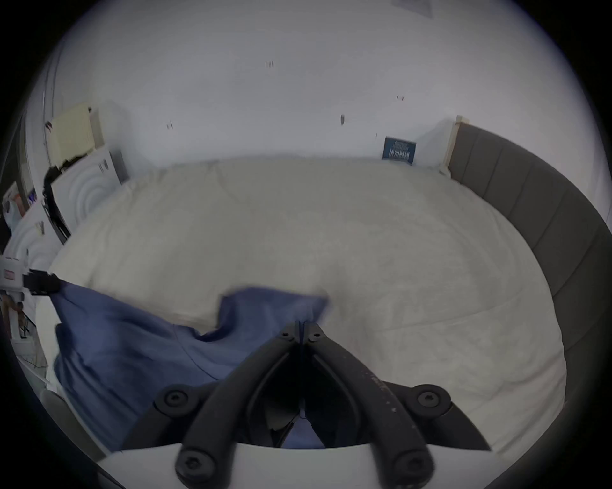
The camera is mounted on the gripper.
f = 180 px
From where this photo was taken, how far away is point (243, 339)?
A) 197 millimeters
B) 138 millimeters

A

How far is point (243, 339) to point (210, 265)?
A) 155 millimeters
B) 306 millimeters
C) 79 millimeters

A

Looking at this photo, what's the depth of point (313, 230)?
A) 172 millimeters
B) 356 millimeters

B

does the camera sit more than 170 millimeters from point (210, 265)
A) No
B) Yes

B

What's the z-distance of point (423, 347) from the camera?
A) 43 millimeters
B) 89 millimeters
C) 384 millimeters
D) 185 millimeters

D

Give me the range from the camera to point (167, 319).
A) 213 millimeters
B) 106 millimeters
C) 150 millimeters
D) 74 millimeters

A

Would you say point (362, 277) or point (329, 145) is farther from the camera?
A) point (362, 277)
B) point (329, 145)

B

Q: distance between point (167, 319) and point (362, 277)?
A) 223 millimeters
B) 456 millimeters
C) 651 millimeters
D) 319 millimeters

D

